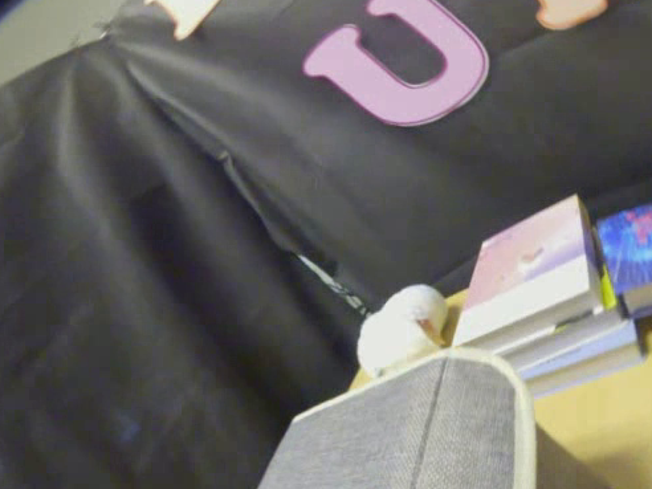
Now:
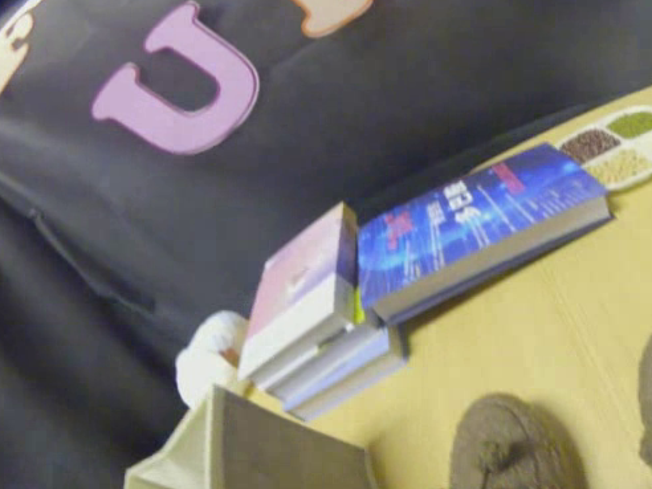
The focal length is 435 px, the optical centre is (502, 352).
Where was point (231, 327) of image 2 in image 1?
[429, 301]
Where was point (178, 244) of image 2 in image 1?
[375, 213]
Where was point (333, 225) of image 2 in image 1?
[570, 214]
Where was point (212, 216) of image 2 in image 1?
[420, 191]
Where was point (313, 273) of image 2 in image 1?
[552, 254]
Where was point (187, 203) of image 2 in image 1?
[394, 173]
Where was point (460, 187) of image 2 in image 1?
out of view
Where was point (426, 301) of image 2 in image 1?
out of view
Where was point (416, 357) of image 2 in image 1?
out of view
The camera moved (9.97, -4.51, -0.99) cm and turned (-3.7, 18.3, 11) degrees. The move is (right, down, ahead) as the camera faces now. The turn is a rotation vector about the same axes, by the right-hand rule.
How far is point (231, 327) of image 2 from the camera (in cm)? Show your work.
Same point in image 1: (429, 301)
Lens distortion: too large to triangulate
Estimated depth ≈ 60.5 cm
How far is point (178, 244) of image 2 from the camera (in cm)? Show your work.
Same point in image 1: (375, 213)
Lens distortion: too large to triangulate
Estimated depth ≈ 69.3 cm
